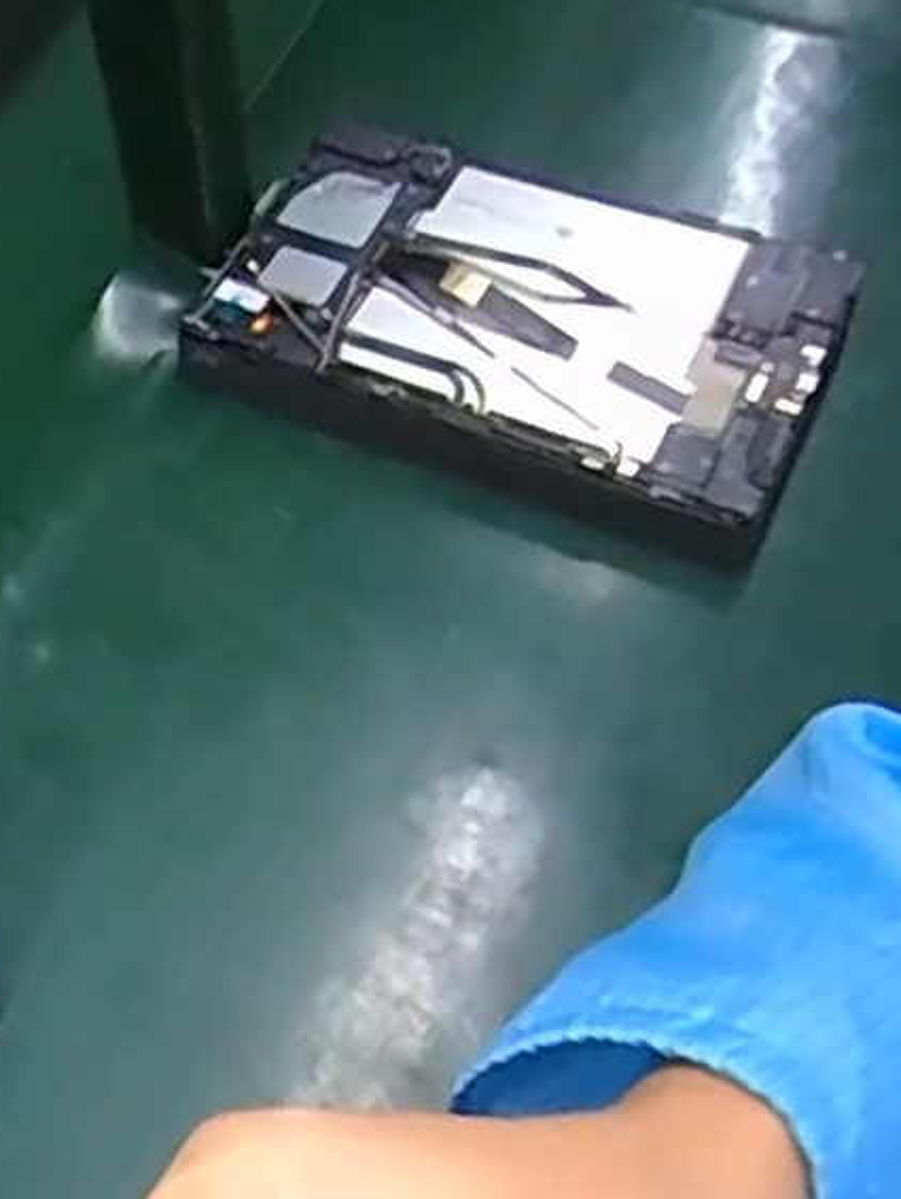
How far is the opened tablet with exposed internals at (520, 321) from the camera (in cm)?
59.6
